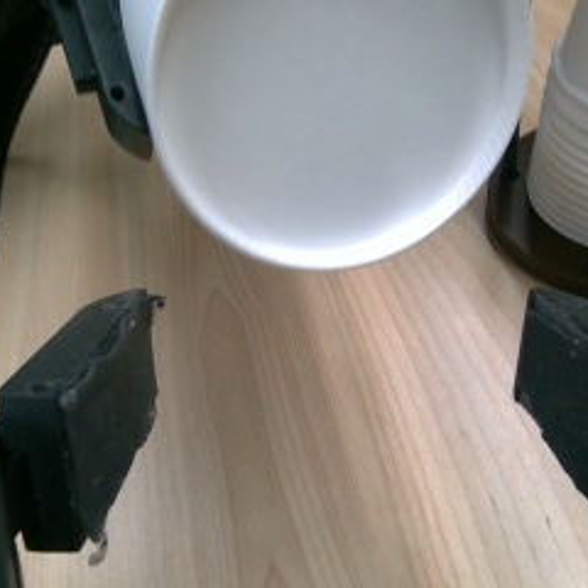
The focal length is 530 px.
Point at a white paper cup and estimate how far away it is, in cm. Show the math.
Location: (334, 106)
Edge pixels: (153, 134), (510, 134)
Apparent size = 510 - 153 = 357 px
Actual size ≈ 5.3 cm
Distance from the camera = focal length * actual size / apparent size = 530 * 5.3 / 357 = 7.9 cm
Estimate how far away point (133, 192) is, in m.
0.32
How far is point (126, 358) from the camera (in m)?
0.08
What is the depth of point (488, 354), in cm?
21.3
